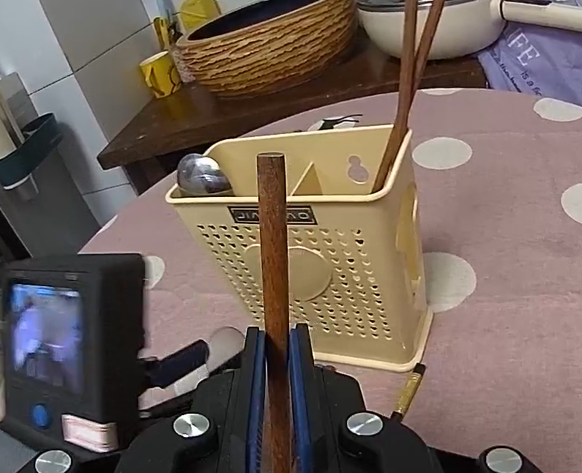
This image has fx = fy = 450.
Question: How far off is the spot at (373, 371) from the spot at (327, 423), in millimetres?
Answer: 237

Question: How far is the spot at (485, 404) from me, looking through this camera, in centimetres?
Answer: 25.6

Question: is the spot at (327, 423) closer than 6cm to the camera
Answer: No.

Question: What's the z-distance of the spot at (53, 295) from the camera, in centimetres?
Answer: 16.9

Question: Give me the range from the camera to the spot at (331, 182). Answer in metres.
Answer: 0.292

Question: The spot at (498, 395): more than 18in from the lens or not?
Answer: No.

